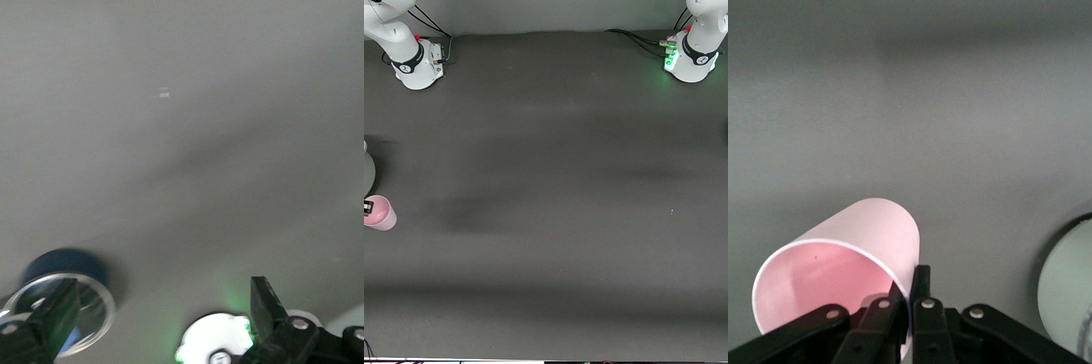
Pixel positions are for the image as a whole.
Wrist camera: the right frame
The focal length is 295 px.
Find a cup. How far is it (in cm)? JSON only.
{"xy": [836, 273], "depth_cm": 17.7}
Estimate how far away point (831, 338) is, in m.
0.11
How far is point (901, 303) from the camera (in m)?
0.13
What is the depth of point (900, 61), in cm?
37.5
